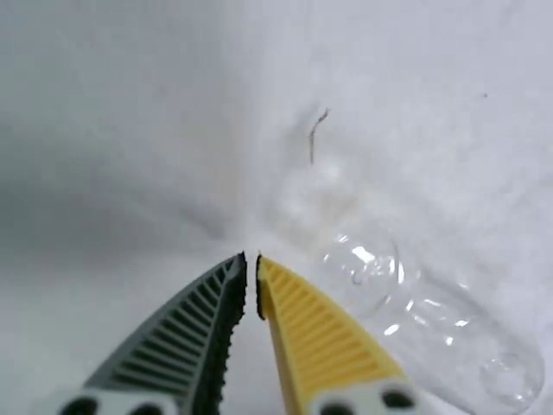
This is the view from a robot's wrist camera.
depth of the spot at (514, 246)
approx. 0.138 metres
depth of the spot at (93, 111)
approx. 0.101 metres
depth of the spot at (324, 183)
approx. 0.117 metres
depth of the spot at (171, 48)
approx. 0.094 metres
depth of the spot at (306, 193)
approx. 0.119 metres
